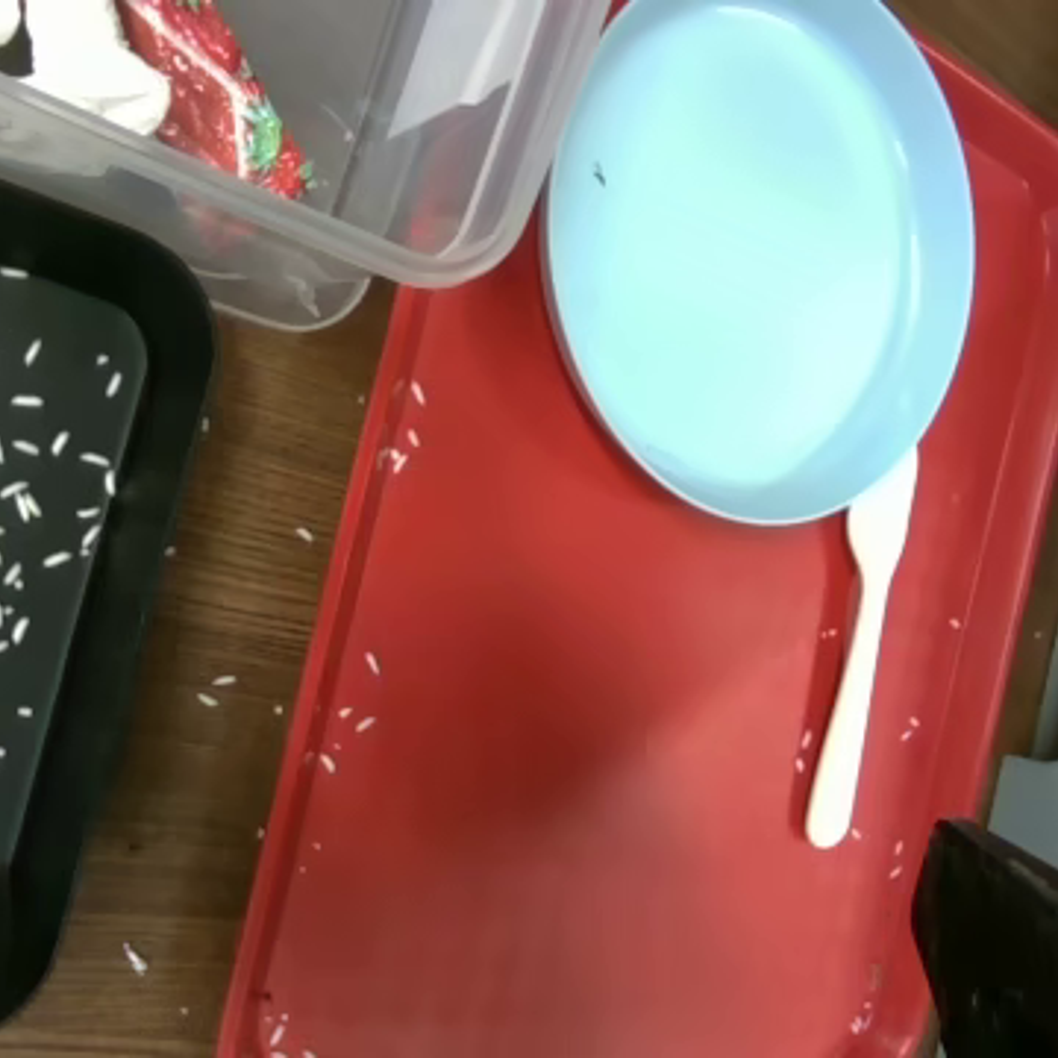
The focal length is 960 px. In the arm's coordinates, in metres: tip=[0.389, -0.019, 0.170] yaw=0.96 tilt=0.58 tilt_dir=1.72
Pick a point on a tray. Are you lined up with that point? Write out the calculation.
Tray: at (548, 886)
Going straight down, the gripper lands at: (170, 612)
Offset right in the picture ~ 0.121 m
Offset up in the picture ~ -0.100 m
Picture right, in the arm's axes = (cos(yaw), sin(yaw)) = (cos(0.96), sin(0.96)) = (0.574, 0.819)
Picture up, in the arm's axes = (-sin(yaw), cos(yaw)) = (-0.819, 0.574)
Move = offset right * picture right + offset up * picture up = 0.121 * (0.574, 0.819) + (-0.100) * (-0.819, 0.574) = (0.151, 0.042) m
Target = tip + move = (0.389, -0.019) + (0.151, 0.042) = (0.540, 0.023) m
Length of the move = sqrt(0.151**2 + 0.042**2) = 0.157 m
Lined up (within 0.02 m)? 0.157 >= 0.02, so no
